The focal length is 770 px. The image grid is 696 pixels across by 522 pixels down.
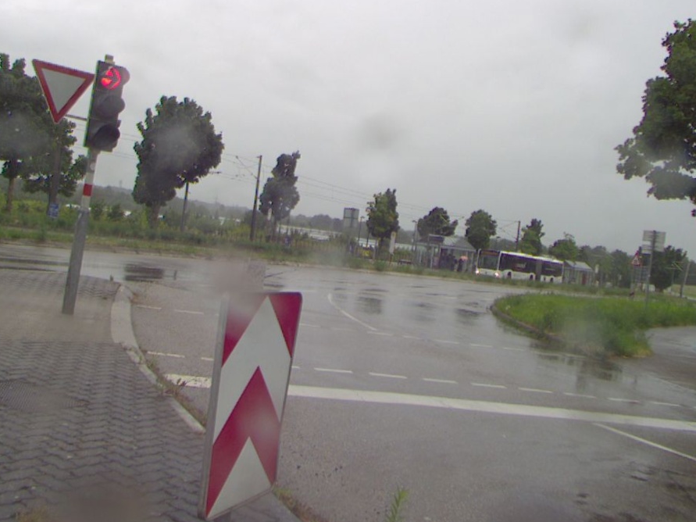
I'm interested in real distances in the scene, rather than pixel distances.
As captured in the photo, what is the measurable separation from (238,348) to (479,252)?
7104 cm

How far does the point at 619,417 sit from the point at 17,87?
1565 inches

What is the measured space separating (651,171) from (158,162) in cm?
3532

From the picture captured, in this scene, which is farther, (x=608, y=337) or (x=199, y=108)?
(x=199, y=108)

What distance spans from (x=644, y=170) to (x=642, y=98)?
6.29 ft

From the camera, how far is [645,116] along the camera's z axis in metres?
19.8

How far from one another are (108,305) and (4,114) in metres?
34.3

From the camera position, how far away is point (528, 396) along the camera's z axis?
31.9ft

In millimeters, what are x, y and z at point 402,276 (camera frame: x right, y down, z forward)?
(2624, 677, 37993)

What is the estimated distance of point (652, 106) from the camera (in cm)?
1998

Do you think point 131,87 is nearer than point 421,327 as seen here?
Yes

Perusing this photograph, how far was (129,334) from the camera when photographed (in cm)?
947

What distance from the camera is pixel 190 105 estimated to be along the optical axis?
4915 cm

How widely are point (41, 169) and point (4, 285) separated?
2002 inches

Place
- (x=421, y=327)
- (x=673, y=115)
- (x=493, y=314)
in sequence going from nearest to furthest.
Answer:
(x=421, y=327)
(x=673, y=115)
(x=493, y=314)

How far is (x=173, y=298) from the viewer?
14.5 metres

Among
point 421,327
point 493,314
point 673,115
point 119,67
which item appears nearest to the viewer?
point 119,67

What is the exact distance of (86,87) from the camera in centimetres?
989

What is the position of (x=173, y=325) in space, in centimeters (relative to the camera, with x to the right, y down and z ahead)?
(-252, 89, 1098)

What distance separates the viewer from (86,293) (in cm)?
1232

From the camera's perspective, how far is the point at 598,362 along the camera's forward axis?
1599 centimetres

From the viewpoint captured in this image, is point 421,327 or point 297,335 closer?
point 297,335

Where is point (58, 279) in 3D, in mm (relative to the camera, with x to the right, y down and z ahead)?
(-5026, 309, 13100)
